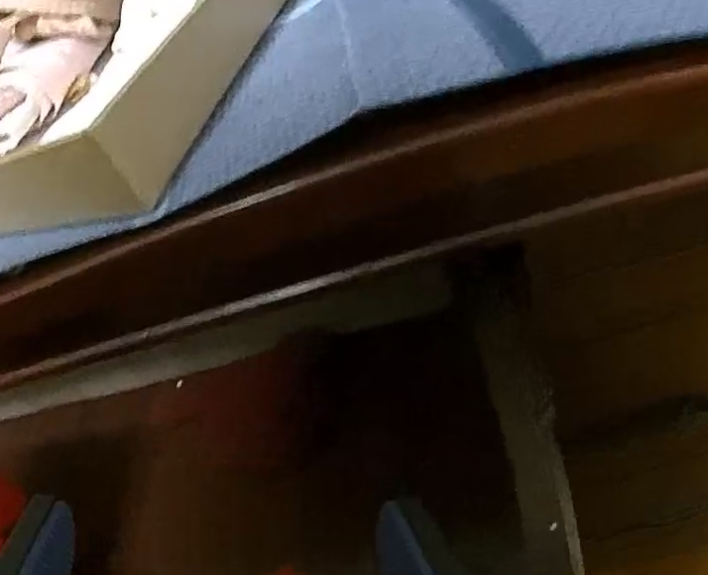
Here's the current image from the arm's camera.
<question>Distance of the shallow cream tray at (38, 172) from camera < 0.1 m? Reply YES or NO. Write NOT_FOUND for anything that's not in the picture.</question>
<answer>NO</answer>
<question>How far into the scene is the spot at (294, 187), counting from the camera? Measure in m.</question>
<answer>0.154</answer>
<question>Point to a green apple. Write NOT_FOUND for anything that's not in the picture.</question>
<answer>NOT_FOUND</answer>
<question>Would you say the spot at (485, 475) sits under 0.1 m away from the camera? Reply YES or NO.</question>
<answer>NO</answer>
